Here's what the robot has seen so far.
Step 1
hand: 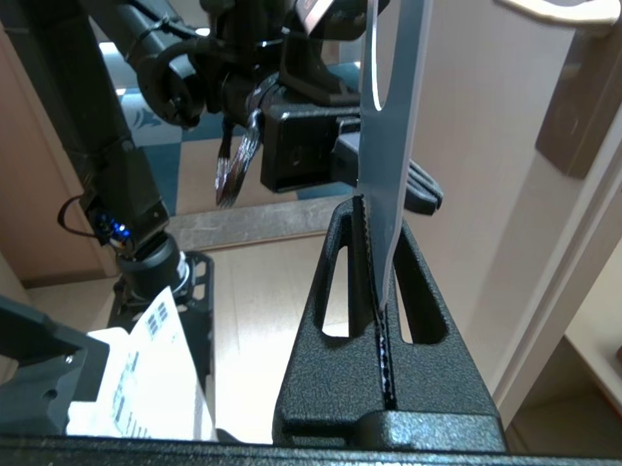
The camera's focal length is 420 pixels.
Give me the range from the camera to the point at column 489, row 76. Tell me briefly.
Looks like 57.7 cm.

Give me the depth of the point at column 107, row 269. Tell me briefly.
Approximately 161.0 cm.

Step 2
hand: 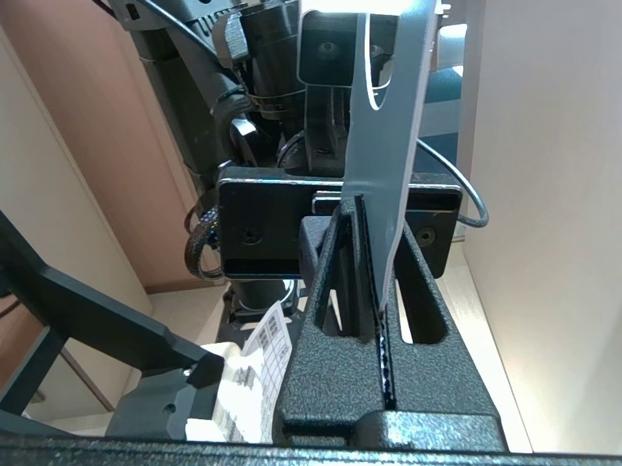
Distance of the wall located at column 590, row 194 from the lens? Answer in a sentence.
It's roughly 60.2 cm from the lens.

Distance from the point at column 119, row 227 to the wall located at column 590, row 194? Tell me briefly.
Roughly 145.7 cm in a straight line.

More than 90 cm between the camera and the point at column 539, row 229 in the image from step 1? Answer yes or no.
no

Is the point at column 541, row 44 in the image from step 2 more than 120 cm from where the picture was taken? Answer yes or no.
no

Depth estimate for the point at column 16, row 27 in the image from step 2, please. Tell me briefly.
115.2 cm or so.

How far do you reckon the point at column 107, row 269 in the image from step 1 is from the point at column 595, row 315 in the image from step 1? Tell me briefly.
About 156.3 cm apart.

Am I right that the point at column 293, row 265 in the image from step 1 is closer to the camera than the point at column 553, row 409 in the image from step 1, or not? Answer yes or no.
no

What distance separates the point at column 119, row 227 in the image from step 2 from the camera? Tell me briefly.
Close to 154.1 cm.

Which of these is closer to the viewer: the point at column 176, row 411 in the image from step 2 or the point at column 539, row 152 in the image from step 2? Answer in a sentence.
I'd say the point at column 176, row 411 in the image from step 2.

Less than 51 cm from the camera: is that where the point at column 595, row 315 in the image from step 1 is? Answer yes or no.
no

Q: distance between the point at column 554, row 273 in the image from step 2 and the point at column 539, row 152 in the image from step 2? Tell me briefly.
About 22.3 cm.

